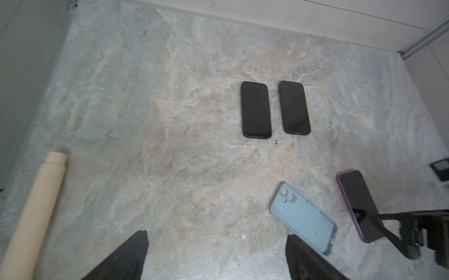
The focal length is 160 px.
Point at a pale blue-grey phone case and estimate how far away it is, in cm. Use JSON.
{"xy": [292, 209], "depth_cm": 34.5}
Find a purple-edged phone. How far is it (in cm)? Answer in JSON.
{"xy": [362, 208], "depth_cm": 36.8}
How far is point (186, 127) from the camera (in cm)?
36.1
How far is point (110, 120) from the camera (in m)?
0.334
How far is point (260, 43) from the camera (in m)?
0.492
